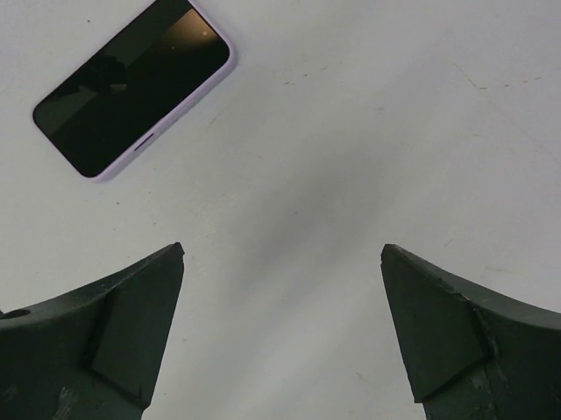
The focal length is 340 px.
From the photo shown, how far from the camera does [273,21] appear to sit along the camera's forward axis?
264 millimetres

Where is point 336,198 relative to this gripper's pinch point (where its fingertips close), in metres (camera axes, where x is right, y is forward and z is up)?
(0.041, 0.118, 0.028)

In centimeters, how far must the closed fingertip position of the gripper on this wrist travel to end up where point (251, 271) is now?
12.4

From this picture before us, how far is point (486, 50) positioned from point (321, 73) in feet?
0.434

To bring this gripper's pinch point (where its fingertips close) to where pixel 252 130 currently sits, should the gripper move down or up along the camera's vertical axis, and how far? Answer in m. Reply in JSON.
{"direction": "up", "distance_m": 0.080}

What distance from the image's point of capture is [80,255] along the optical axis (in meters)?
0.265

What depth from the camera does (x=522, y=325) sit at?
0.207ft

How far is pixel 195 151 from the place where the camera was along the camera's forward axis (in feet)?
0.870

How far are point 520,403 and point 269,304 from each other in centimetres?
21.3

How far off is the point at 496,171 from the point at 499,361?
24.5 centimetres

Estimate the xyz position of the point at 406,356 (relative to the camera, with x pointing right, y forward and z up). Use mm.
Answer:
(43, 120, -51)

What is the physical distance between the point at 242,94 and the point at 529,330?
9.68 inches

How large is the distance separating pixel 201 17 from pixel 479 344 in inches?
10.73

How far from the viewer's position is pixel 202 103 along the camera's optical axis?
0.870ft

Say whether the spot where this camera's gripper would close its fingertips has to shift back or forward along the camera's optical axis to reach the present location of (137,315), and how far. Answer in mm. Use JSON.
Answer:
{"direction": "back", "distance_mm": 46}

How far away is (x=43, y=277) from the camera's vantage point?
0.870 feet

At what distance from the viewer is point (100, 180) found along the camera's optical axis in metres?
0.259

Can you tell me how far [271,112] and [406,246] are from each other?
0.488ft

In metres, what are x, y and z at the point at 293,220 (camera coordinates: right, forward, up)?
(0.007, 0.267, -0.006)

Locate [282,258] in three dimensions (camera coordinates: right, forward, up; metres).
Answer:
(-0.001, 0.268, -0.036)

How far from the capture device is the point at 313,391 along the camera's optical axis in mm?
270

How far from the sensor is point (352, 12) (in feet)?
0.868
